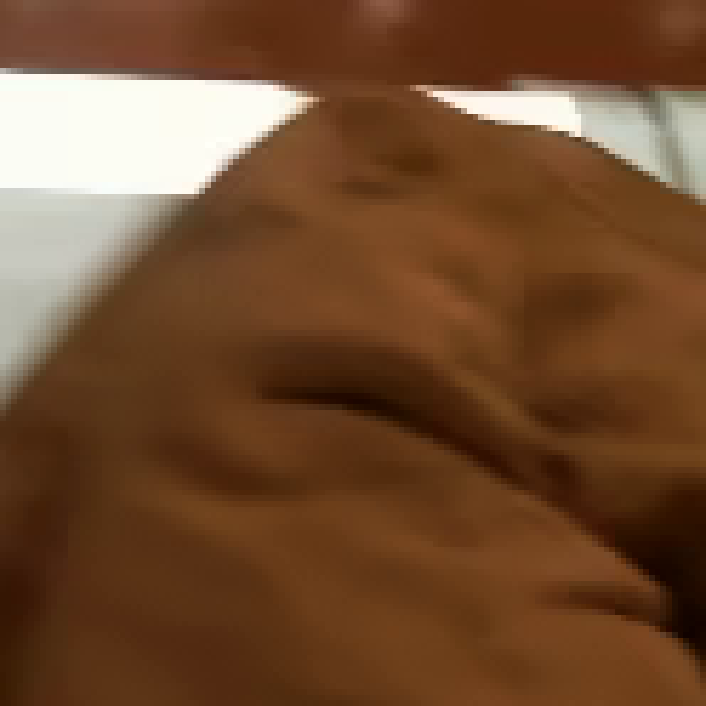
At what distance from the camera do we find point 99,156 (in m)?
0.381

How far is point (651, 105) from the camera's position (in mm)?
476

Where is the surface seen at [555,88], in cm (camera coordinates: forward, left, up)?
(46.3, -6.8, 8.8)

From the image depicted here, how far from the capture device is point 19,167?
0.370 meters

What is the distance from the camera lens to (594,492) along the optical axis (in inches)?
13.53

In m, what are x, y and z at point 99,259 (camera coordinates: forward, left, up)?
(0.368, 0.071, 0.026)

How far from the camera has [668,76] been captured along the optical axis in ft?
1.593

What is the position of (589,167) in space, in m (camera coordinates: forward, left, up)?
(0.420, -0.072, 0.056)

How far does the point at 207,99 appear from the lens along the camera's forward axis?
40.3cm

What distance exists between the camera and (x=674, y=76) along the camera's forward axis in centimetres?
48.7

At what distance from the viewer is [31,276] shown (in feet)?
1.174

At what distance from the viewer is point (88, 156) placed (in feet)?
1.244
